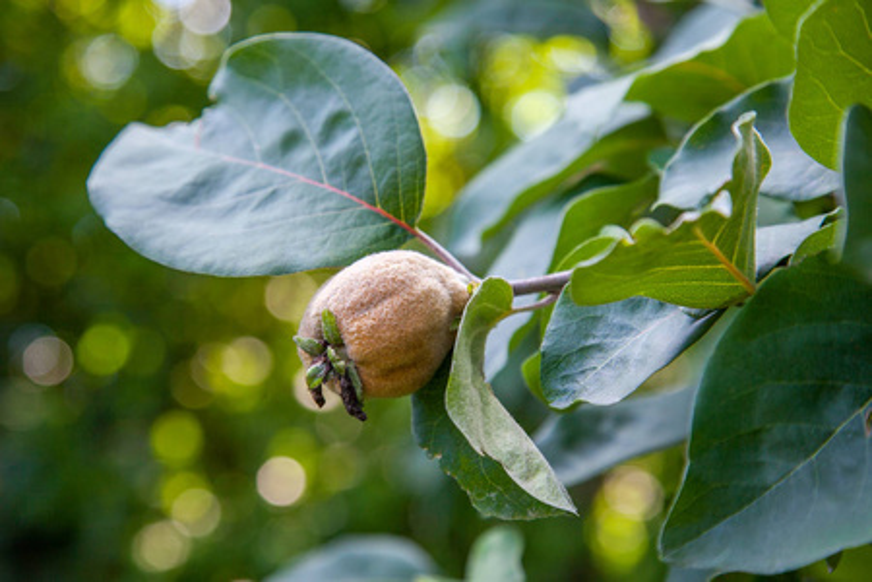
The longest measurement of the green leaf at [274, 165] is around 3.3in.
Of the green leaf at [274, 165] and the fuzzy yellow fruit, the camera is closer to the fuzzy yellow fruit.
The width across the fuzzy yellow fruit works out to 1.2in.
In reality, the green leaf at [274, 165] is 2.3in wide.
